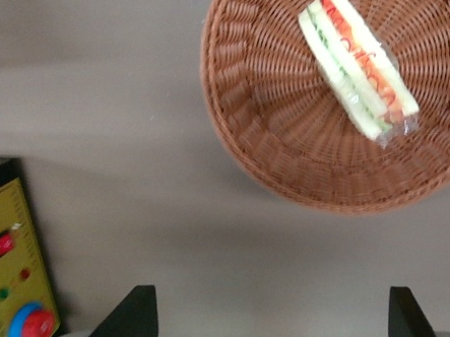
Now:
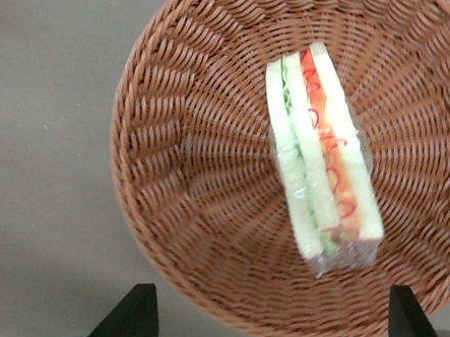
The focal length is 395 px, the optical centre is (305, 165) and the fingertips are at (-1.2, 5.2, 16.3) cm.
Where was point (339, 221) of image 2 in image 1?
[387, 108]
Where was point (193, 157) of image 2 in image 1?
[264, 103]
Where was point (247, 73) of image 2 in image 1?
[284, 27]
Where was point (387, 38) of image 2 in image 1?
out of view
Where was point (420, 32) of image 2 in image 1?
out of view
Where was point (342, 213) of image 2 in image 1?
[387, 103]
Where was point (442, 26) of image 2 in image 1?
out of view
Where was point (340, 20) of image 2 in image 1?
out of view
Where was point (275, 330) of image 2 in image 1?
[363, 206]
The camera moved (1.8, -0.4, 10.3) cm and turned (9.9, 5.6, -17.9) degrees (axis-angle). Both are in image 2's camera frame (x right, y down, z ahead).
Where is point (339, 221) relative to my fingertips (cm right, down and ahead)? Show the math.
Match in image 1: (387, 108)
Lens distortion: small
Without the rotation = (387, 108) rotated by (-9.9, -5.6, 17.9) degrees = (350, 197)
Shift in y = 197 − 221 = -24 px
Pixels from centre = 197 − 165 = 32 px
Depth = (focal length × move down − pixels from centre × move ahead) ÷ shift = (395 × (-0.4) − 32 × 10.3) ÷ (-24) = (-158 − 329.6) ÷ (-24) = -487.6 ÷ (-24) = 20.3 cm
Right of the camera = (x − centre x) × depth ÷ focal length = (339 − 305) × 20.3 ÷ 395 = 1.7 cm
Down from the camera = (y − centre y) × depth ÷ focal length = (221 − 165) × 20.3 ÷ 395 = 2.9 cm
Offset = (right, down, depth) − fingertips = (1.7, 2.9, 20.3) − (-1.2, 5.2, 16.3) = (2.9, -2.3, 4.0) cm
Between the fingers? no
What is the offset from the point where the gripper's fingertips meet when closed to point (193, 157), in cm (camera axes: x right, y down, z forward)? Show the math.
Match in image 1: (264, 103)
Lens distortion: small
Without the rotation = (264, 103) rotated by (-9.9, -5.6, 17.9) degrees = (236, 155)
Shift in x = 236 − 193 = 43 px
Pixels from centre = 236 − 305 = -69 px
Depth = (focal length × move right − pixels from centre × move ahead) ÷ shift = (395 × 1.8 − (-69) × 10.3) ÷ 43 = (711 − (-710.7)) ÷ 43 = 1421.7 ÷ 43 = 33.1 cm
Right of the camera = (x − centre x) × depth ÷ focal length = (193 − 305) × 33.1 ÷ 395 = -9.4 cm
Down from the camera = (y − centre y) × depth ÷ focal length = (157 − 165) × 33.1 ÷ 395 = -0.7 cm
Offset = (right, down, depth) − fingertips = (-9.4, -0.7, 33.1) − (-1.2, 5.2, 16.3) = (-8.2, -5.9, 16.8) cm
Between the fingers? no
